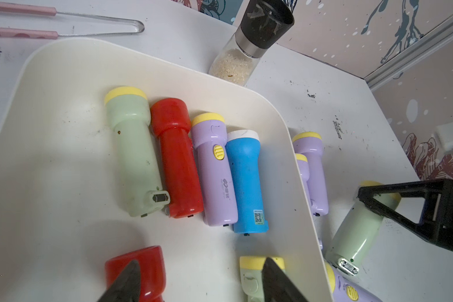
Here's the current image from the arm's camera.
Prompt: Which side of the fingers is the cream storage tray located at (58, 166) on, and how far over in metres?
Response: 0.135 left

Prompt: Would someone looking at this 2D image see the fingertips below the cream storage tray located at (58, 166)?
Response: yes

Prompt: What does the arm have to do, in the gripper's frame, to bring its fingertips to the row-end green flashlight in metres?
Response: 0.063 left / 0.004 up / 0.105 forward

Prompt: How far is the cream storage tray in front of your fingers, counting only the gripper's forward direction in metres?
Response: 0.100

